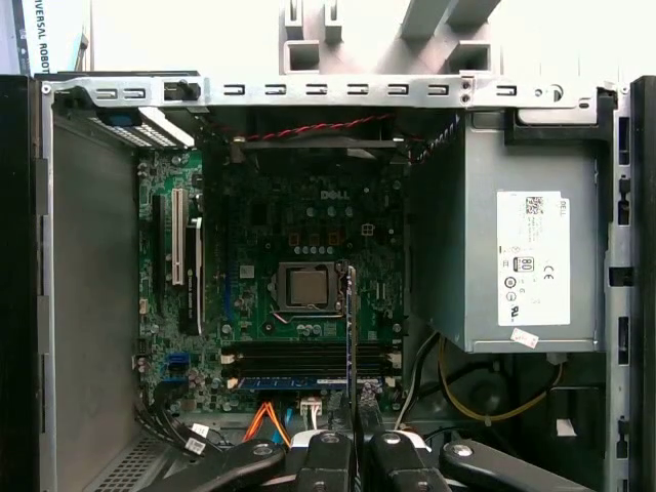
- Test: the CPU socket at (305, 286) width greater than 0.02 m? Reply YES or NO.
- YES
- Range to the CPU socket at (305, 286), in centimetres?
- 37.0 cm
